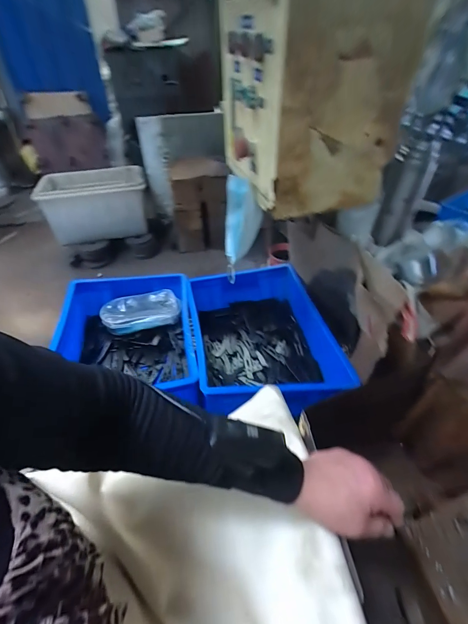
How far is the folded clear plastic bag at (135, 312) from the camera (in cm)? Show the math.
Edge pixels: (101, 321), (180, 304)
Physical size ≈ 21.8 cm
Size in pixels = √((180 - 101)² + (321 - 304)²) = 81 px
Focal length ≈ 310 px
Depth = focal length × physical size / size in pixels = 310 × 21.8 / 81 = 83.4 cm
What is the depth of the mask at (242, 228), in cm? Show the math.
Edge pixels: (236, 175), (232, 283)
Physical size ≈ 22.1 cm
Size in pixels = √((236 - 232)² + (283 - 175)²) = 108 px
Depth = focal length × physical size / size in pixels = 310 × 22.1 / 108 = 63.4 cm
